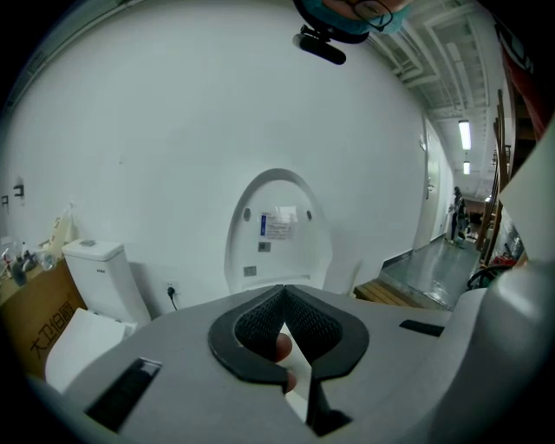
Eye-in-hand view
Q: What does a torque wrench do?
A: It tightens a fastener to a specific torque.
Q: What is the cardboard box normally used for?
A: Storing or shipping goods
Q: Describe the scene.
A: A wide-angle view shows a bathroom-style setup against a plain white wall, with a raised white toilet lid in the middle and a white cistern and a cardboard box to the left. Dark gripper jaws are in the foreground. On the right, a long corridor with a shiny floor and ceiling lights stretches into the background.
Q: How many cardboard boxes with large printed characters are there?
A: There is one.
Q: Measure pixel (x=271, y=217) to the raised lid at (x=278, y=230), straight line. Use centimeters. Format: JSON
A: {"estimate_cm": 6.0}
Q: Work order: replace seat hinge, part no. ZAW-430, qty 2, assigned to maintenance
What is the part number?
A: The part number is ZAW-430.
